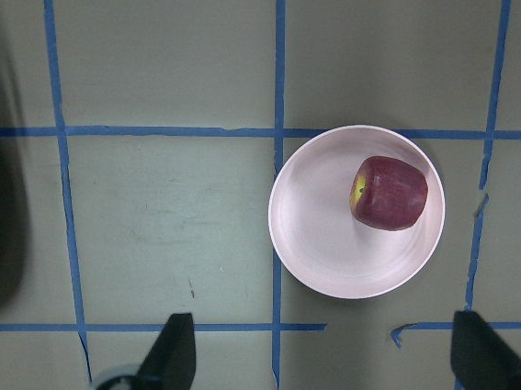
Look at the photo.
Q1. Depth to the wide pink plate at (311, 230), please. Answer in metres. Roughly is fine. Use a full sentence.
A1. Relative to the camera, the wide pink plate sits at a depth of 0.50 m.

Q2. Quick one: lateral offset from the jaws to the dark red apple, in metres? Roughly is fine. Use a full sentence.
A2. The off-center distance of the dark red apple from the gripper centerline is 0.08 m to the right.

Q3. How far in front of the tool tip does the dark red apple sit along the gripper's pointing direction, ignoring sideways offset, in metres? Roughly is fine. Use a full sentence.
A3. The forward offset of the dark red apple from the gripper's fingertips along the approach axis is 0.27 m.

